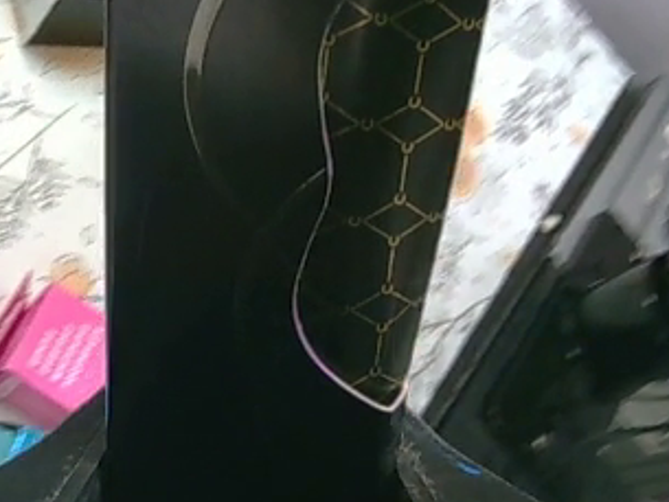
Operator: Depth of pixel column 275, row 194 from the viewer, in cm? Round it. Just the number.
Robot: 9
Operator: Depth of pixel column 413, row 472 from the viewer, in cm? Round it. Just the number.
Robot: 10
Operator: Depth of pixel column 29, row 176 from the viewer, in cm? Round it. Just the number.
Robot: 33
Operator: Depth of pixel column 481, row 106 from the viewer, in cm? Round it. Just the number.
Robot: 53
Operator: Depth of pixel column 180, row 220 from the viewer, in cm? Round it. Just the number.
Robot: 9
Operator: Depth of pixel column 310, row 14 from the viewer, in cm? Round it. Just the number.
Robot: 8
